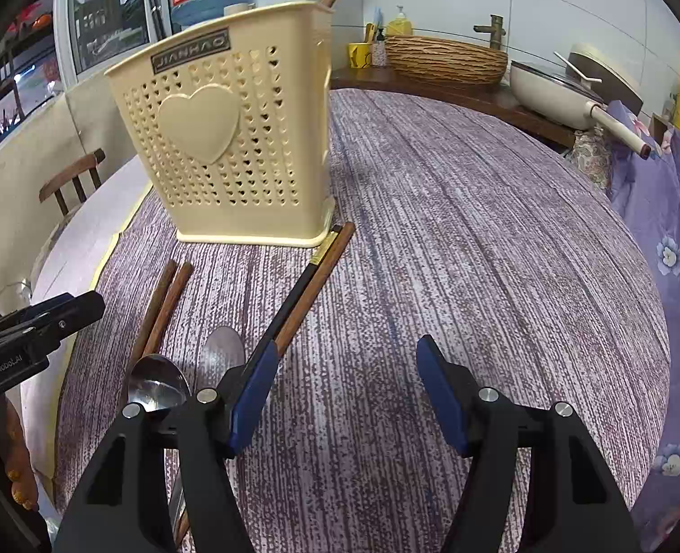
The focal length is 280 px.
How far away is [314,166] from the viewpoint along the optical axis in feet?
0.50

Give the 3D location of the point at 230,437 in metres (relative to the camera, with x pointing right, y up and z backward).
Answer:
(-0.031, -0.045, -0.064)

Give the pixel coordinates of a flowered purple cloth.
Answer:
(665, 230)

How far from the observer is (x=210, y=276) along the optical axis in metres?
0.18

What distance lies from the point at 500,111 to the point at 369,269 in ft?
2.03

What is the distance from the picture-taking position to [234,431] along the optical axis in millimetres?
67

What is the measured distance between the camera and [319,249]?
18.4cm

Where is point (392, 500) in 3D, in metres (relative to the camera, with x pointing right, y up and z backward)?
(0.022, -0.099, -0.091)

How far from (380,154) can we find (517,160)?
0.626 ft

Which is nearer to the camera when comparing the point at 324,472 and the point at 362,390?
the point at 324,472

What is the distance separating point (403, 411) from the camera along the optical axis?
0.12 m

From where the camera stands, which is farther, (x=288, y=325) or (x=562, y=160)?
(x=562, y=160)

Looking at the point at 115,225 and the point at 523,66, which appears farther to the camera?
the point at 523,66

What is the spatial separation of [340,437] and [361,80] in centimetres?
78.9

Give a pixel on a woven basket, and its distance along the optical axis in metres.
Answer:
(445,59), 0.494 metres

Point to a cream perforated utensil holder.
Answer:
(228, 154)

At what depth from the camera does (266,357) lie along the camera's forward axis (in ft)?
0.34

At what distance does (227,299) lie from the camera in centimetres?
16.6

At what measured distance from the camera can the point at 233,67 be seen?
98mm

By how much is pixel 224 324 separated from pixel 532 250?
0.23 m

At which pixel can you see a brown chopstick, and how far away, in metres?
(317, 285), 0.165 metres

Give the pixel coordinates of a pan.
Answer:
(557, 95)
